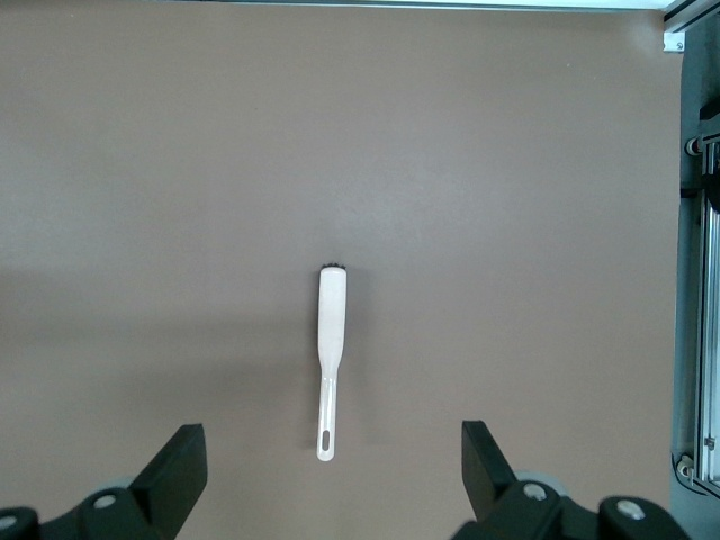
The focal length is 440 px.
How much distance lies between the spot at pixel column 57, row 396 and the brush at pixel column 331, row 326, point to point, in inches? 17.4 in
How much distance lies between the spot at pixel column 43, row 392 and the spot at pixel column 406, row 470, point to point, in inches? 23.0 in
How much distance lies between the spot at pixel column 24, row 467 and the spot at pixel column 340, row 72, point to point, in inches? 30.9 in
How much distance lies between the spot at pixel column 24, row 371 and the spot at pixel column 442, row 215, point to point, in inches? 27.2 in
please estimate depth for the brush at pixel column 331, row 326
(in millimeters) 636 mm
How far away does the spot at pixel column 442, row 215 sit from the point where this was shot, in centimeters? 68.5 cm
